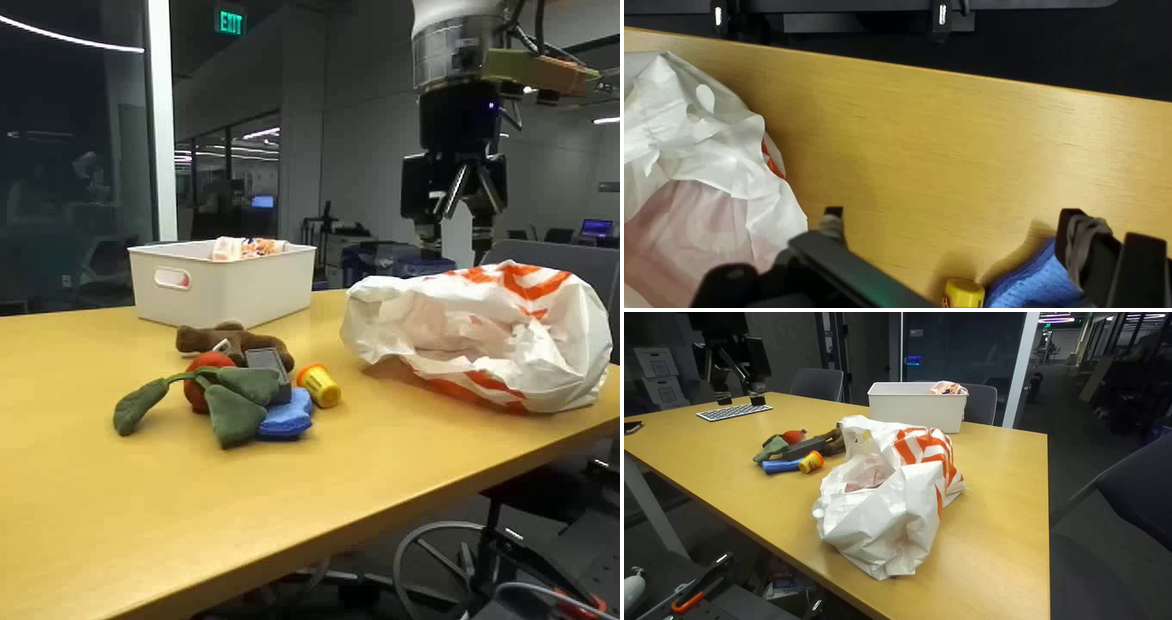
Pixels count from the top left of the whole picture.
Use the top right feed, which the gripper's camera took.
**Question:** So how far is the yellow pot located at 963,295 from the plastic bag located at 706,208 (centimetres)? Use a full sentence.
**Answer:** The actual distance between the yellow pot located at 963,295 and the plastic bag located at 706,208 is close to 27.4 cm.

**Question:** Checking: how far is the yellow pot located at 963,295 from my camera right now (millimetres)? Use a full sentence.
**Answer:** The camera sees the yellow pot located at 963,295 at a depth of 384 mm.

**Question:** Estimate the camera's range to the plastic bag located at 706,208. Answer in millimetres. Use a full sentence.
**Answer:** The depth of the plastic bag located at 706,208 is 404 mm.

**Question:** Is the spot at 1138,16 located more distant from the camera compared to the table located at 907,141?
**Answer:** Yes.

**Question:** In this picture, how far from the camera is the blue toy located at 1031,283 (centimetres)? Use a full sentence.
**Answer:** The camera sees the blue toy located at 1031,283 at a depth of 39.2 cm.

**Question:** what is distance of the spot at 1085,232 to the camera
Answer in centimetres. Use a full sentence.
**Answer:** The distance between the lens and the spot at 1085,232 is 14.6 cm.

